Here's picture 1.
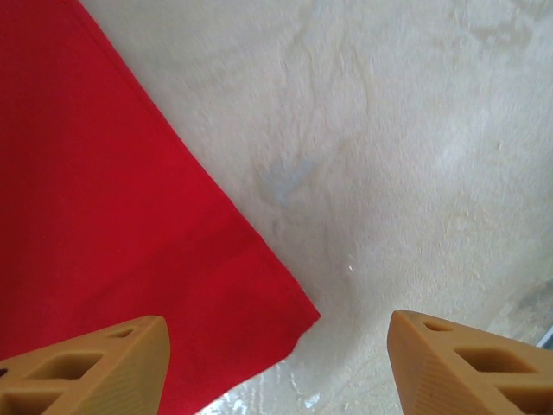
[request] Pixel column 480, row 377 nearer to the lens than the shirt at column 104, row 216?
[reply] yes
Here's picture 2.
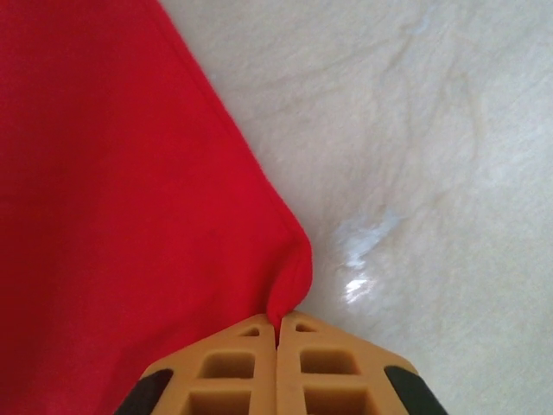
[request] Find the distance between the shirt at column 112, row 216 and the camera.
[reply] approximately 9.3cm
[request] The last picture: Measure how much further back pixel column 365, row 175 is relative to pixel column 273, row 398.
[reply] approximately 3.9cm
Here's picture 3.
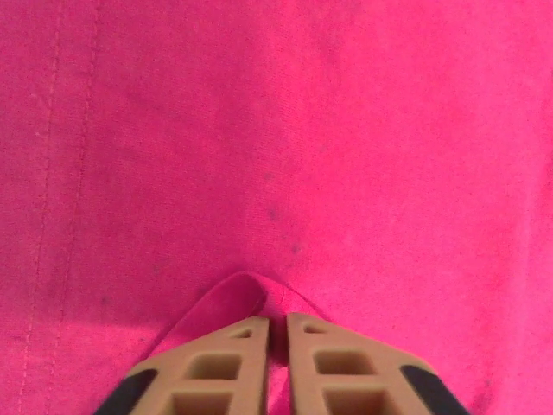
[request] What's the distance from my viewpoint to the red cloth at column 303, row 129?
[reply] approximately 8.8cm
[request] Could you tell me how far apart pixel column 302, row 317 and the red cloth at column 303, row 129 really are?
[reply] approximately 4.8cm
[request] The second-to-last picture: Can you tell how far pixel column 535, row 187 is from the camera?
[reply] approximately 9.8cm
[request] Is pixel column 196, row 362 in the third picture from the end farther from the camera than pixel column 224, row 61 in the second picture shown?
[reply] yes
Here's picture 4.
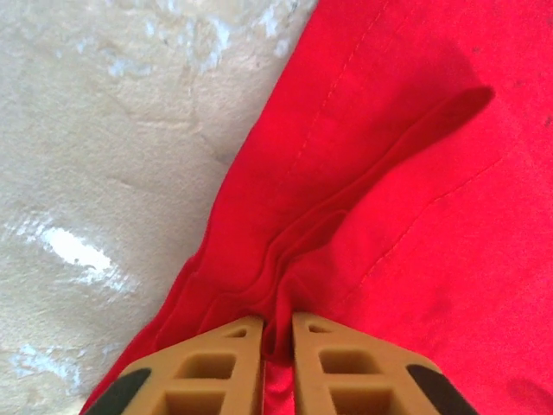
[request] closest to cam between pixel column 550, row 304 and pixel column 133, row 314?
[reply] pixel column 133, row 314
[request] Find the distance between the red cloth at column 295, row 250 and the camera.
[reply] approximately 8.8cm
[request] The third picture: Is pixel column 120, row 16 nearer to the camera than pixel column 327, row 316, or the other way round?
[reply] pixel column 120, row 16
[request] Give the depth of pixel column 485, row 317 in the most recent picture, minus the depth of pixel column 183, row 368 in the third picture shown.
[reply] 4.4cm
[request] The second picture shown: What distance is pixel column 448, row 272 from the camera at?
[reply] approximately 9.8cm
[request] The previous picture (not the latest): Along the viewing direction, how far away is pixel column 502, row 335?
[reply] approximately 11.9cm
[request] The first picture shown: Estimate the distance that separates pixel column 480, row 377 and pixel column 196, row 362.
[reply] approximately 8.9cm
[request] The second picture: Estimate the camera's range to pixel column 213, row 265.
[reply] approximately 9.4cm
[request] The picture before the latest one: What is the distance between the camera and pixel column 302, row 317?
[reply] approximately 8.6cm
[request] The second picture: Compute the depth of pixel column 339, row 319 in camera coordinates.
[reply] approximately 9.7cm
